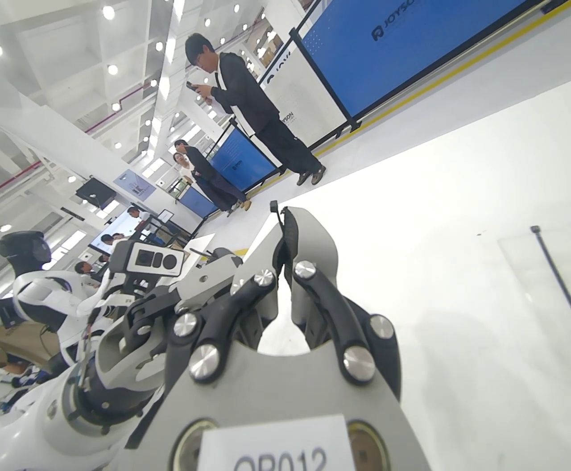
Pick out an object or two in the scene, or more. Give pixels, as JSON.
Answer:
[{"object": "black zip tie", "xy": [272, 206]}]

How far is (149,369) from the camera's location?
0.15m

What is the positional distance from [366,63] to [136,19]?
4.49 metres

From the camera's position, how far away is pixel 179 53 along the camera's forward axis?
12.869 feet

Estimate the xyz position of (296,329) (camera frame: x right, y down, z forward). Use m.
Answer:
(0.011, 0.160, 0.312)

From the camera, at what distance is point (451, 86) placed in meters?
1.49

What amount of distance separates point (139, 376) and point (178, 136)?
6270mm

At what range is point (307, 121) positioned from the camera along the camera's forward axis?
248.7 cm

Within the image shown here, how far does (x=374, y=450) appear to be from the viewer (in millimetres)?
46

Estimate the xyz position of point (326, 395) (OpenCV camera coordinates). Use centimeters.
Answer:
(1.0, 4.5, 5.4)

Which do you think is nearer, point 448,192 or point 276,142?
point 448,192

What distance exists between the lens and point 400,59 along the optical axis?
1.74m

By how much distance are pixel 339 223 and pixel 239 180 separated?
12.244 feet

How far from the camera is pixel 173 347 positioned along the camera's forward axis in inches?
2.60

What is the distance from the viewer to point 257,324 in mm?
83

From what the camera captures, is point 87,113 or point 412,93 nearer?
point 412,93

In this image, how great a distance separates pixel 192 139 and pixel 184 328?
20.364 feet
